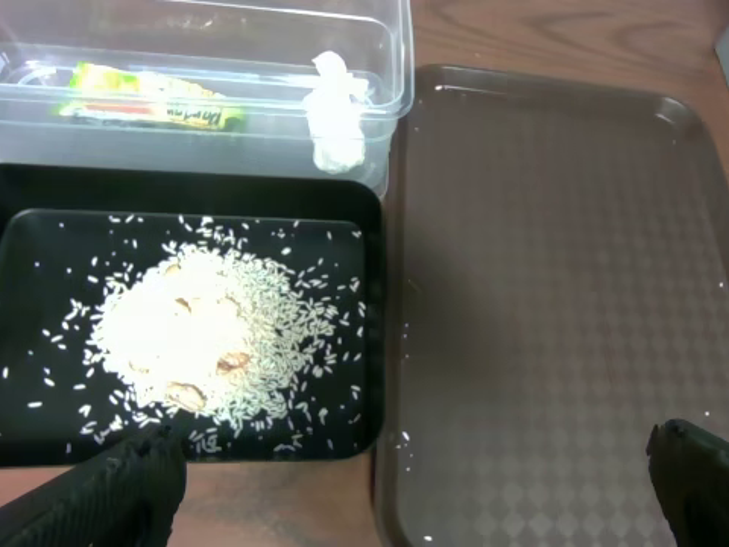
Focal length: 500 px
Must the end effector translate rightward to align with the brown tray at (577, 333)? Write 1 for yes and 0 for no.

1

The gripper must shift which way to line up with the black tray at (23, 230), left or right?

That's left.

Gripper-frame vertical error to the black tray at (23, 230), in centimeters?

Move 5.0 cm down.

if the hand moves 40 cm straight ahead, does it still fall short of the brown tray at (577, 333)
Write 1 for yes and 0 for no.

0

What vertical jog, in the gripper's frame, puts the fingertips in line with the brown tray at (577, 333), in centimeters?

It's 12.8 cm down in the gripper's frame.

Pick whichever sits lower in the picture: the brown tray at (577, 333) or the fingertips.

The fingertips are lower in the picture.

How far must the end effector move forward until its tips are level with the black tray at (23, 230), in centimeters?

24.8 cm or so.

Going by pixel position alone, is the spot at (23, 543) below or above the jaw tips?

In the image, the spot at (23, 543) is below the jaw tips.

